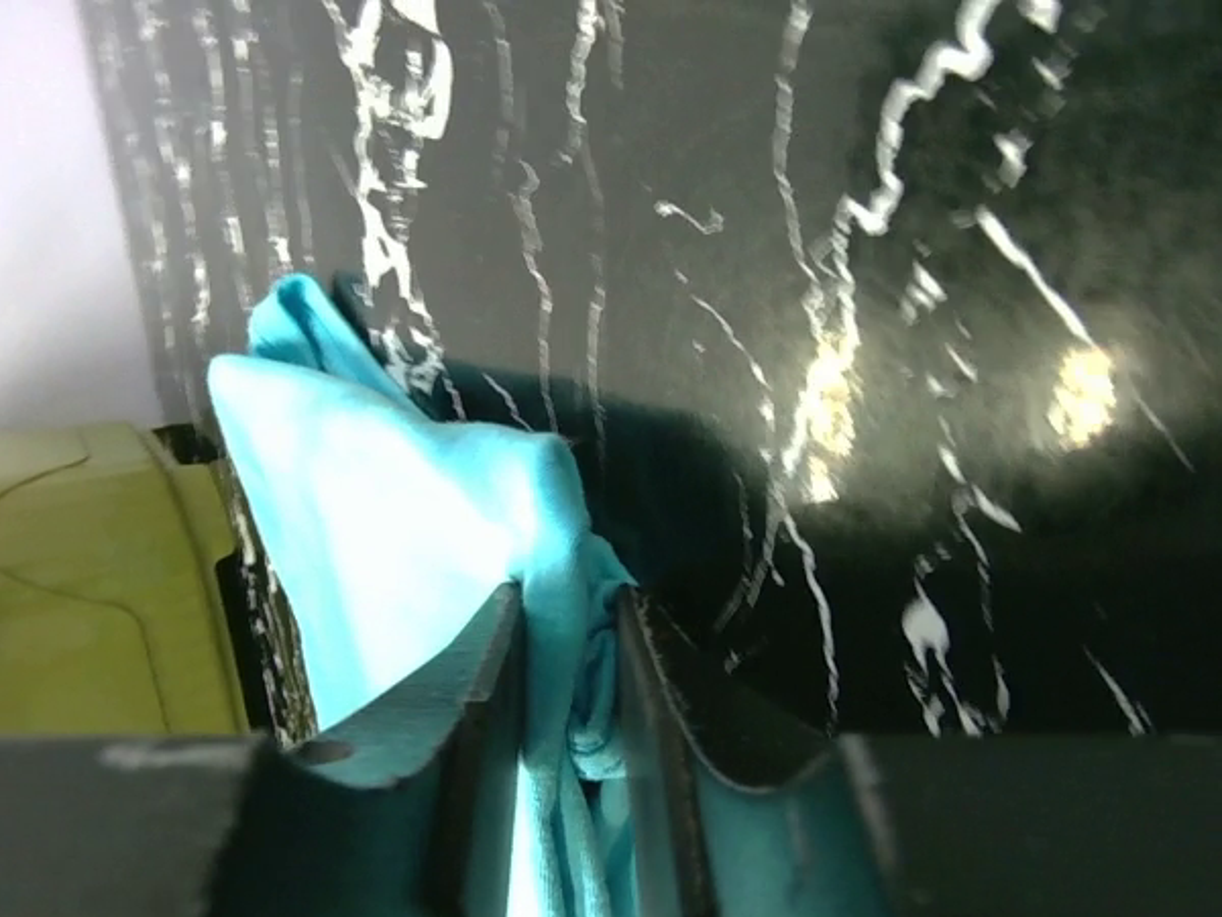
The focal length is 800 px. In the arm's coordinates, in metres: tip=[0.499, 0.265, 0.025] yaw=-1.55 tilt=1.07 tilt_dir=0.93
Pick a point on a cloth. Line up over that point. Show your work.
Cloth: at (396, 514)
Spot straight below the gripper: (622, 586)
Offset right in the image: about -0.055 m
Offset up in the image: about 0.004 m
Image right, in the arm's axes = (cos(yaw), sin(yaw)) = (cos(-1.55), sin(-1.55)) = (0.021, -1.000)
Image up, in the arm's axes = (-sin(yaw), cos(yaw)) = (1.000, 0.021)
Move = offset right * image right + offset up * image up = -0.055 * (0.021, -1.000) + 0.004 * (1.000, 0.021) = (0.003, 0.055) m
New position = tip + move = (0.499, 0.265) + (0.003, 0.055) = (0.502, 0.320) m
Distance to move = sqrt(0.003^2 + 0.055^2) = 0.055 m
Lined up before the move (within 0.02 m)? 0.055 >= 0.02, so no
